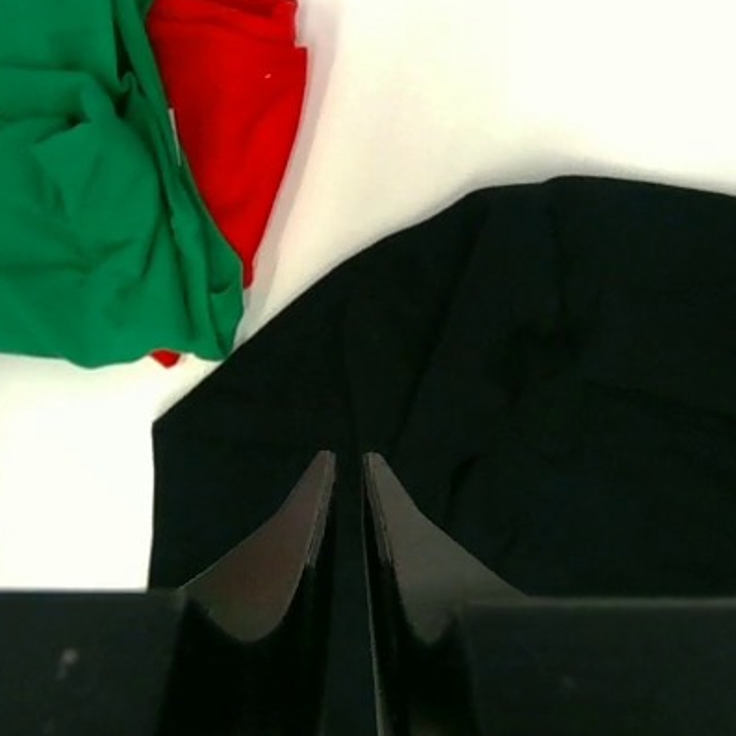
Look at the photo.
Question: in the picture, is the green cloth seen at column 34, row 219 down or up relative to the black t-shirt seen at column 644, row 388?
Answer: Up

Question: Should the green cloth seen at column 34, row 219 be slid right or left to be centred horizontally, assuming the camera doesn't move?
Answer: Right

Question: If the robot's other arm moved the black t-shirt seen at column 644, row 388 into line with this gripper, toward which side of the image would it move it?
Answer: Left

